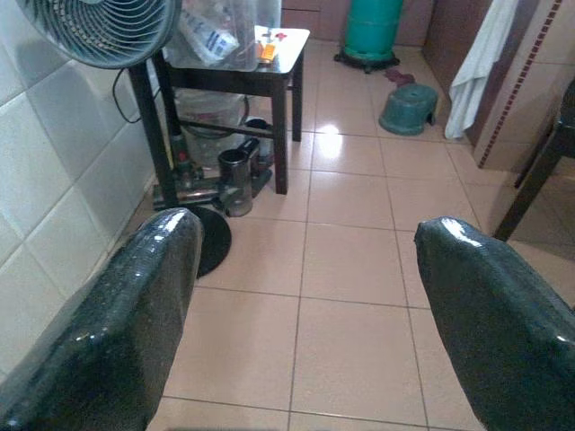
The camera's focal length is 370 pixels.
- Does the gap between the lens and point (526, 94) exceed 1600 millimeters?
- no
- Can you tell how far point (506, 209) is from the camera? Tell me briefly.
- Judging by eye, point (506, 209) is 1195 millimeters from the camera.
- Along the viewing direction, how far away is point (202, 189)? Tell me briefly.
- Point (202, 189) sits 1177 millimeters from the camera.
